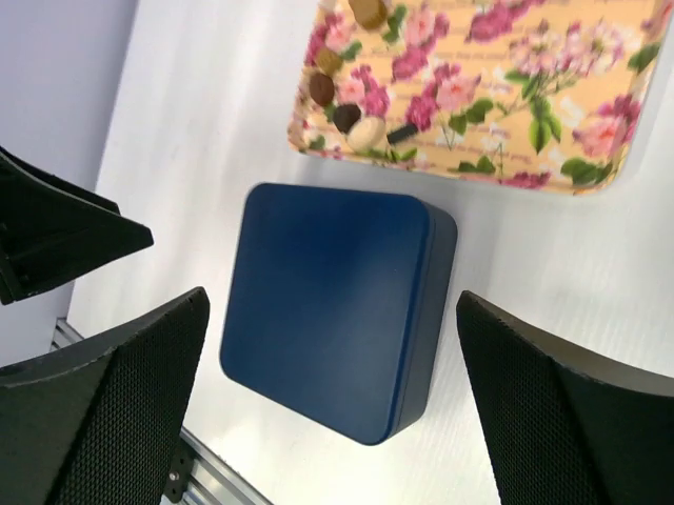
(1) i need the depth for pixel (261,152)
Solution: 463mm
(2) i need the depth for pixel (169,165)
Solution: 563mm
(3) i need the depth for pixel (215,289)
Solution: 489mm
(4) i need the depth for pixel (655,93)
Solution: 266mm
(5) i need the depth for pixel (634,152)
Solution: 269mm
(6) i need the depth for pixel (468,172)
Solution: 327mm
